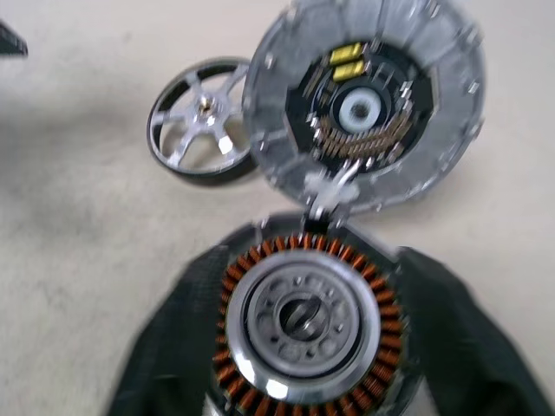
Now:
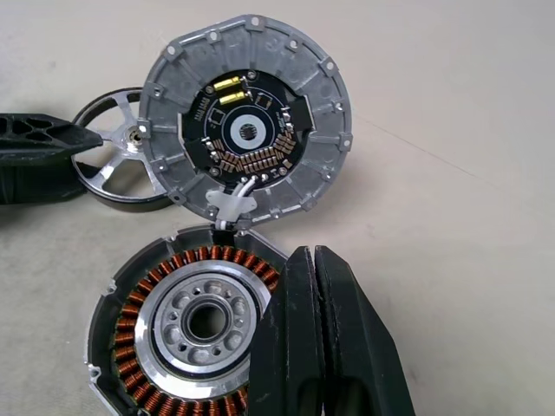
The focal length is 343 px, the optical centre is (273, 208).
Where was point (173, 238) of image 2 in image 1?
[263, 223]
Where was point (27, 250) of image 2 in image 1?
[108, 224]
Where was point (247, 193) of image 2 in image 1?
[349, 180]
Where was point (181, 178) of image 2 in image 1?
[281, 158]
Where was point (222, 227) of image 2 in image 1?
[317, 216]
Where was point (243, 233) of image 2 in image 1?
[338, 225]
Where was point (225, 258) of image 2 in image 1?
[318, 249]
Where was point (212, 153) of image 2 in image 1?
[317, 133]
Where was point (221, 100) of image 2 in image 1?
[335, 73]
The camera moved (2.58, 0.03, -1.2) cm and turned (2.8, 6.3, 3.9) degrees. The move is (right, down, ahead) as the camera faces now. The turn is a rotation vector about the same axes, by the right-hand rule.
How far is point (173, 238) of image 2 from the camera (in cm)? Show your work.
Match in image 1: (263, 223)
Lens distortion: small
With the camera's turn undone = (263, 223) rotated by (-2.8, -6.3, -3.9) degrees = (227, 242)
Disparity in x = 227 - 173 = 54 px
Pixels from centre = 227 - 273 = -46 px
Depth = (focal length × move right - pixels from centre × move ahead) / disparity = (343 × 2.58 - (-46) × (-1.2)) / 54 = (884.94 - 55.2) / 54 = 829.74 / 54 = 15.4 cm
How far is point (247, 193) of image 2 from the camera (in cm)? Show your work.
Match in image 1: (349, 180)
Lens distortion: small
With the camera's turn undone = (349, 180) rotated by (-2.8, -6.3, -3.9) degrees = (309, 193)
Disparity in x = 309 - 247 = 62 px
Pixels from centre = 309 - 273 = 36 px
Depth = (focal length × move right - pixels from centre × move ahead) / disparity = (343 × 2.58 - 36 × (-1.2)) / 62 = (884.94 - (-43.2)) / 62 = 928.14 / 62 = 15.0 cm
